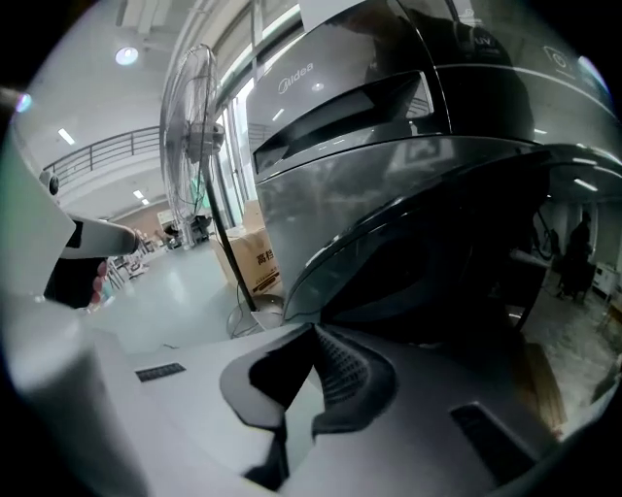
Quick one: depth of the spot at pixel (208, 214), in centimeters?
300.7 centimeters.
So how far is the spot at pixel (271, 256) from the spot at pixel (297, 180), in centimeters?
113.7 centimeters.
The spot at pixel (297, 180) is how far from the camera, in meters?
0.134 meters.
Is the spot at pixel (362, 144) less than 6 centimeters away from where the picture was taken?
Nope.
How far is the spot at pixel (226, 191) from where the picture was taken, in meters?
2.495 meters.
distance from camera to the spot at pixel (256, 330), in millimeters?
776 millimeters.
